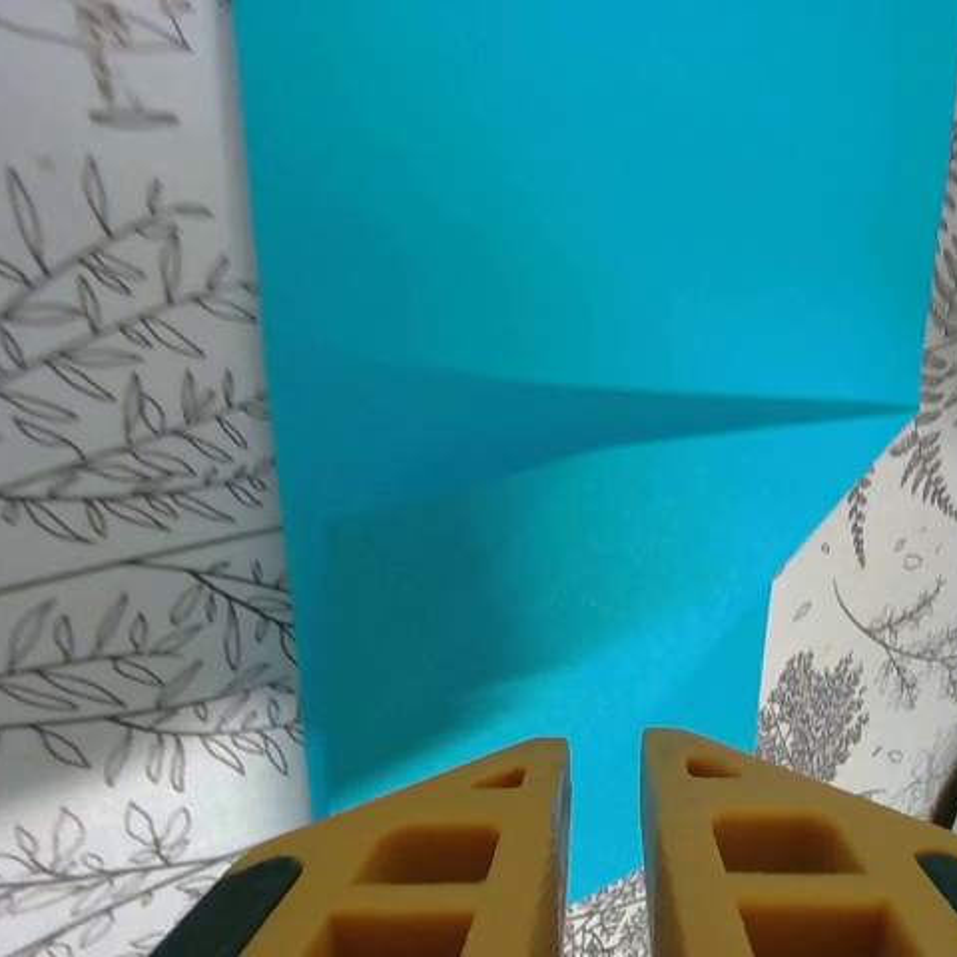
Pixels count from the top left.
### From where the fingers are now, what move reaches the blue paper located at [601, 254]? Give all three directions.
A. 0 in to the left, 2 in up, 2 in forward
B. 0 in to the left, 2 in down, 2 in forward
A

